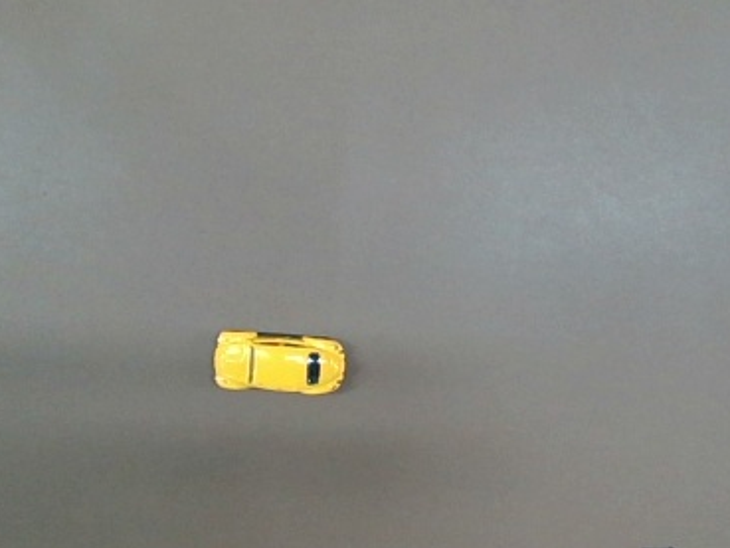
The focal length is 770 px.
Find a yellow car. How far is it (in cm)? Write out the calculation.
Position in the image: (250, 361)
Edges: (214, 358), (344, 367)
Size in pixels = sqrt((344 - 214)**2 + (367 - 358)**2) = 130 px
Real size ~ 10.3 cm
Depth = focal length * real size / size in pixels = 770 * 10.3 / 130 = 61.0 cm
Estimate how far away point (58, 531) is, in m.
0.644
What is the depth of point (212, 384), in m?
0.639
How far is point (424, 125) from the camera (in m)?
0.630
